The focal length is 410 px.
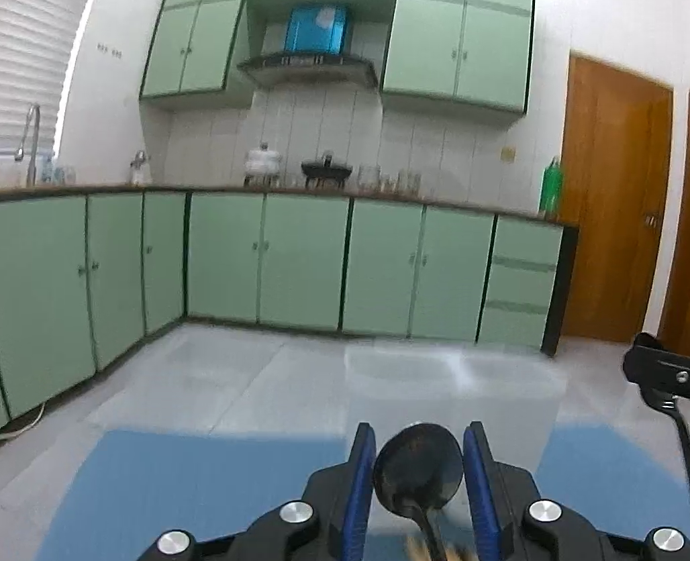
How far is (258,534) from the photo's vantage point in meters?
0.070

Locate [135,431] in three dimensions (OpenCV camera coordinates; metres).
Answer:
(-0.216, 0.140, 0.354)

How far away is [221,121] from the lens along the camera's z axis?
2.582 meters

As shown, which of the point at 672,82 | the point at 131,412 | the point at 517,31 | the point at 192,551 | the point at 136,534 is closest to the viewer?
the point at 192,551

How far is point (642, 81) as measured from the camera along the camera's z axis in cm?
206.3

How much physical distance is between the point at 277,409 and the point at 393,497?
1.380 metres

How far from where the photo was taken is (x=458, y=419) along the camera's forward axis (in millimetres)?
229

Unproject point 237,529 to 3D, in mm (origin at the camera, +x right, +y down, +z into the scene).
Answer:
(-83, 169, 245)

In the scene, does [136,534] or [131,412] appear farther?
[131,412]

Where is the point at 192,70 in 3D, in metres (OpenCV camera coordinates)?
(-0.952, -1.262, 2.126)

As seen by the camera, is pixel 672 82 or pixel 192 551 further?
pixel 672 82

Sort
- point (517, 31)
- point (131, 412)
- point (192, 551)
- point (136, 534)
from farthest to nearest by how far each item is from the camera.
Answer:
point (517, 31) → point (131, 412) → point (136, 534) → point (192, 551)

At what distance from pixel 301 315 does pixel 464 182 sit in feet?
4.146

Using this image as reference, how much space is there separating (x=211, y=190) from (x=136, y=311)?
2.498 feet

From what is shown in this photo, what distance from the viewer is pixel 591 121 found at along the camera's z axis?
2200 mm

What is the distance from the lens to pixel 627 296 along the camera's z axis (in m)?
2.358

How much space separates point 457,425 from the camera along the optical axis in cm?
23.0

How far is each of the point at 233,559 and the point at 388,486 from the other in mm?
58

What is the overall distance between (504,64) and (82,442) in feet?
8.102

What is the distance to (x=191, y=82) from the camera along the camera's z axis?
2.141 meters

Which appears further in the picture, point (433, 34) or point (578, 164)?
point (578, 164)

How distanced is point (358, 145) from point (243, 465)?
238.1cm

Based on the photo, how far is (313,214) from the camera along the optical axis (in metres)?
2.076
